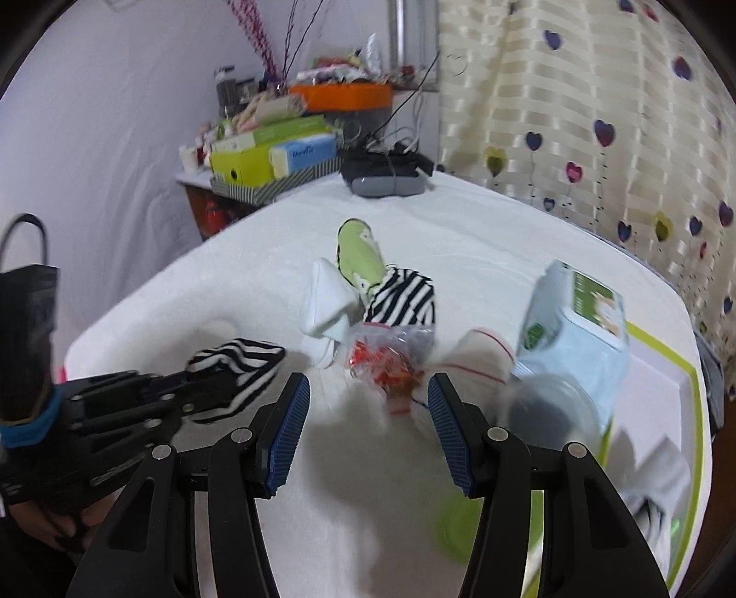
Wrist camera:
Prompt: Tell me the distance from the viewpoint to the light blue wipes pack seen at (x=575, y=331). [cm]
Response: 15.7 centimeters

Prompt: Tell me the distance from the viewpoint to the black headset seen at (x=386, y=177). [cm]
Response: 42.8 centimeters

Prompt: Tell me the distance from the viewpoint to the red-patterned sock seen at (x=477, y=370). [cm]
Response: 16.4 centimeters

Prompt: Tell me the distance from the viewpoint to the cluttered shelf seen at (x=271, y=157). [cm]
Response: 50.9 centimeters

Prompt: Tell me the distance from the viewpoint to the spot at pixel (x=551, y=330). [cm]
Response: 17.3 centimeters

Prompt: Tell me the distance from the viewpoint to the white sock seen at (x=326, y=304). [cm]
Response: 20.2 centimeters

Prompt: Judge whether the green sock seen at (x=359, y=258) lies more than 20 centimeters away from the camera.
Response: yes

